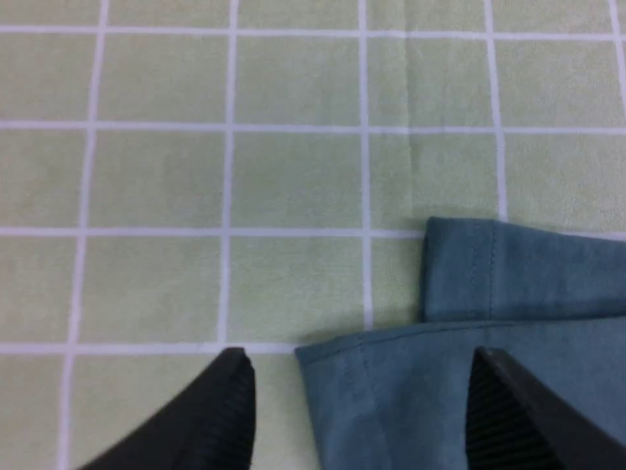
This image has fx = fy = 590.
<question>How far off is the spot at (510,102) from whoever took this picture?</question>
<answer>9.8in</answer>
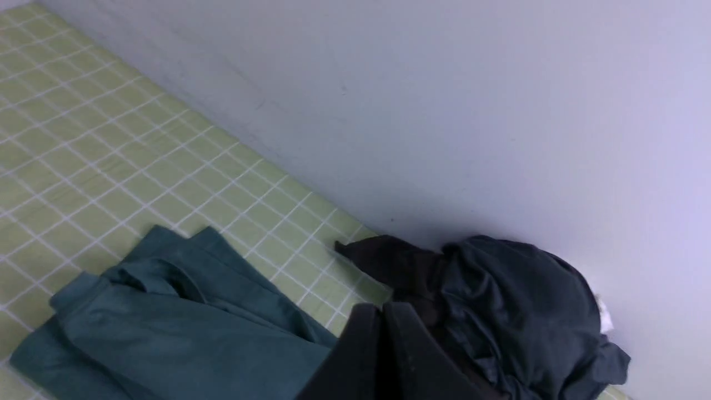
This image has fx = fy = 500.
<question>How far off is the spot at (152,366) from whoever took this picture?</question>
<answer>20.2in</answer>
